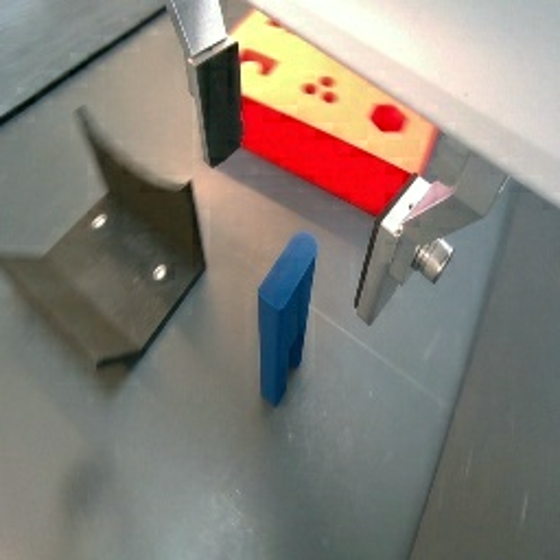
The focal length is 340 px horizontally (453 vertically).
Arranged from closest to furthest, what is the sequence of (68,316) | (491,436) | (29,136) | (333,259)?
(491,436), (68,316), (333,259), (29,136)

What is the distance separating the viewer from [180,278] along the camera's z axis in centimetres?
28.2

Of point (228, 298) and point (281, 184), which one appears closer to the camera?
point (228, 298)

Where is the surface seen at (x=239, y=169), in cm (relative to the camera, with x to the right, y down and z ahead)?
(-3.5, -8.5, 35.1)

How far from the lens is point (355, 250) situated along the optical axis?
0.307 m

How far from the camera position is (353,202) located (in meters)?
0.329

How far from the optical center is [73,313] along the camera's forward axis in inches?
9.69

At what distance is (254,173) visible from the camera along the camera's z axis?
0.349m

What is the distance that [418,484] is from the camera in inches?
8.75

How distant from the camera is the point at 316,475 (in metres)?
0.224

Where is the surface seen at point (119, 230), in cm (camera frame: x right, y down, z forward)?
(-13.8, -3.3, 30.4)

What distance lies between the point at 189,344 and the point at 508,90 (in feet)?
0.782

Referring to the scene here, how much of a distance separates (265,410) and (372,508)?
0.275ft

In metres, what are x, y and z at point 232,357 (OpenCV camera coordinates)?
(-0.031, 0.044, 0.260)

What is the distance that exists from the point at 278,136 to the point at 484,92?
0.280 metres

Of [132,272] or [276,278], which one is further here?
[132,272]

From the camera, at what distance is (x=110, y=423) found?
0.237 meters

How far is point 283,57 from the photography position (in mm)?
353

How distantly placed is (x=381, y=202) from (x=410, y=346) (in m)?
0.103

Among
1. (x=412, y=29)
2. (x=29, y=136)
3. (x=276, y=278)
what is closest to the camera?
(x=412, y=29)

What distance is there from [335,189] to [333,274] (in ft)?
0.239

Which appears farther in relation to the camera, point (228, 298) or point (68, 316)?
point (228, 298)

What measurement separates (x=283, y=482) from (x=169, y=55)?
41.6 centimetres
